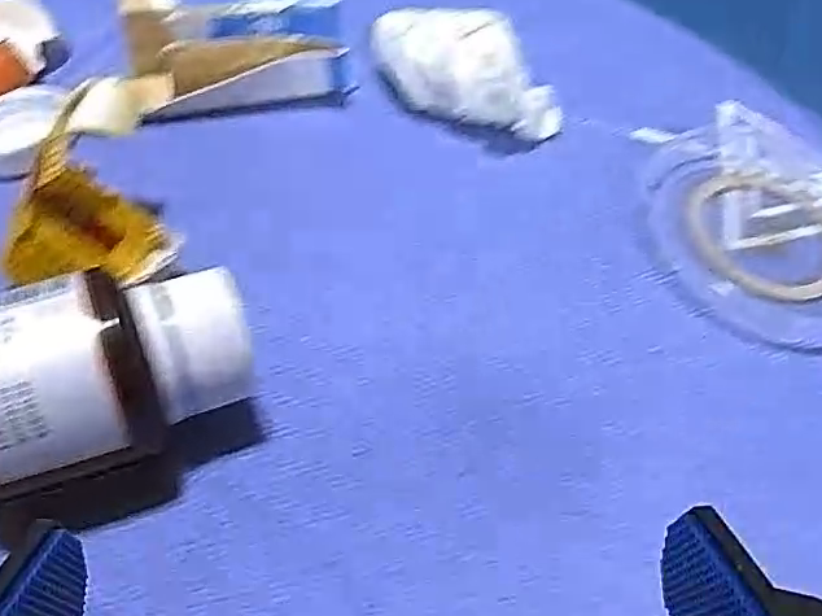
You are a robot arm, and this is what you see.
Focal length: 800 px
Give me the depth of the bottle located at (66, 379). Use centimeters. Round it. approx. 14 cm
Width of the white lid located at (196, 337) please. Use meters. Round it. approx. 0.02 m
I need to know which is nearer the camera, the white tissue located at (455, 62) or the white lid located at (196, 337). the white lid
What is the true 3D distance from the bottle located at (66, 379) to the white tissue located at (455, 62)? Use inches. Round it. approx. 6 in
